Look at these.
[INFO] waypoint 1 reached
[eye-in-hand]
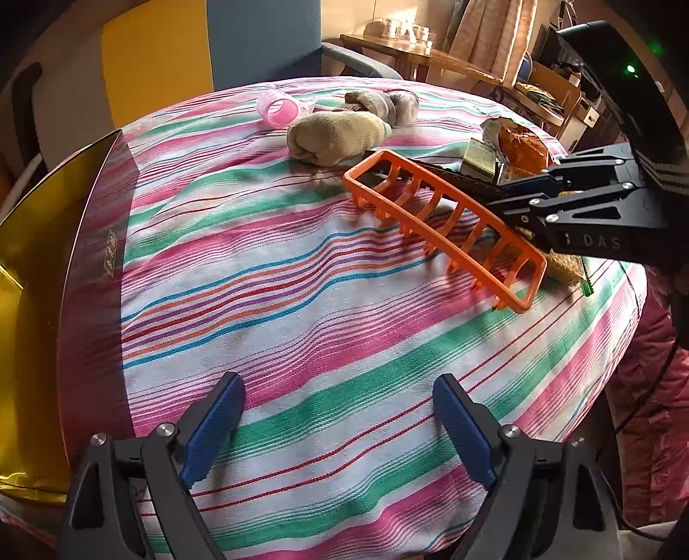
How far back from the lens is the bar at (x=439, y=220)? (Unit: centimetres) Approximately 17.4 cm.
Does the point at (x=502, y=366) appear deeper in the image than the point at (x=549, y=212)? Yes
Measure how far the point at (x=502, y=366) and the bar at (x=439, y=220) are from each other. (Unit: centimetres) My estimate is 10.8 cm.
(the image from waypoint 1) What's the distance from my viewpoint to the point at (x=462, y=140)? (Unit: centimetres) Around 25.4 cm.
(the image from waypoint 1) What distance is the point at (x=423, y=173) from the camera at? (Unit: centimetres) Its depth is about 15.8 cm.
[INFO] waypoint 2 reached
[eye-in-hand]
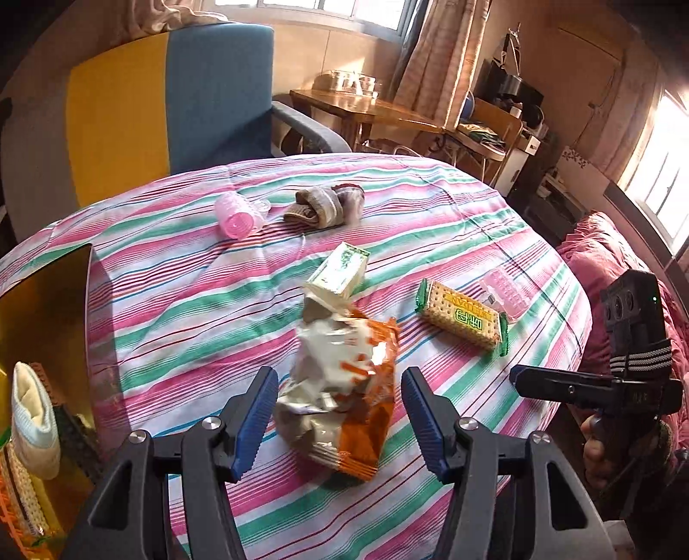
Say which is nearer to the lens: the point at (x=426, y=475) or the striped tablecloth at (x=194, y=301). It's the point at (x=426, y=475).
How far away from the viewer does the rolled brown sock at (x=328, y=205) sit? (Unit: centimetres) It's roughly 29.2 cm from the lens.
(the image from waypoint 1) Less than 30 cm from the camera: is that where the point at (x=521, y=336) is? Yes
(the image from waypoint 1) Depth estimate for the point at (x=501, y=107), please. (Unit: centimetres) The depth is 39.6 cm.
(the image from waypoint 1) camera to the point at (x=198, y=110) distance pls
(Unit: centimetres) Estimated at 24.8 cm.
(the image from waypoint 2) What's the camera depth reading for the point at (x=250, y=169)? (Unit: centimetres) About 37.1 cm.
